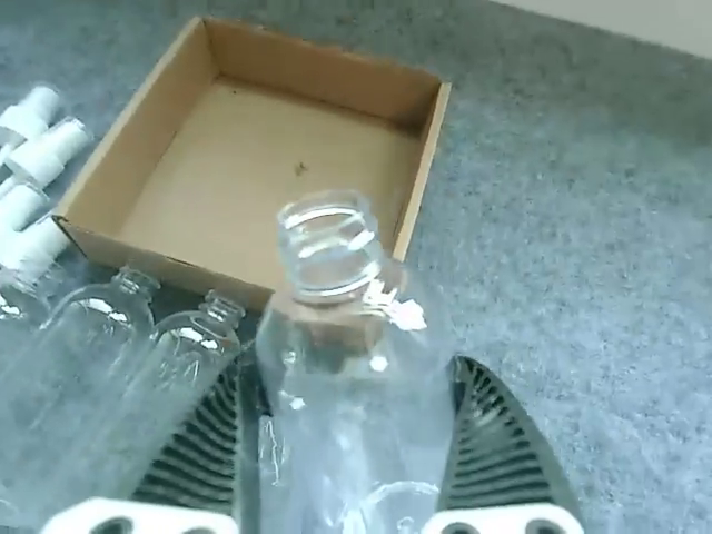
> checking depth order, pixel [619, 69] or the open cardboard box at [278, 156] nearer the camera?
The open cardboard box at [278, 156].
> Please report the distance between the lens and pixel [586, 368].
25.6 cm.
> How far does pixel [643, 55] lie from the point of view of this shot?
38.1 cm.
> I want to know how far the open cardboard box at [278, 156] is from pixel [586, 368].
20.5 cm.
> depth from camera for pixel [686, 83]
37.1 cm.
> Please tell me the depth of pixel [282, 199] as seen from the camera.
28.1 cm.
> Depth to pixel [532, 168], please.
31.5 cm.
